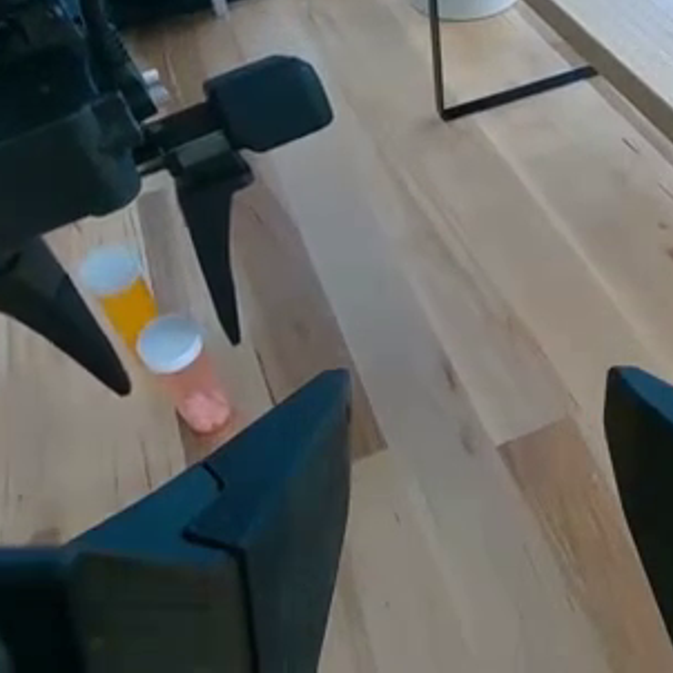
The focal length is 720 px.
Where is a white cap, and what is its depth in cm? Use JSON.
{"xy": [172, 339], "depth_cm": 29.5}
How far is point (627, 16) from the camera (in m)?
0.278
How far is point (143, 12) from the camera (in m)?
0.587
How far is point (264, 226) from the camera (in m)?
0.424
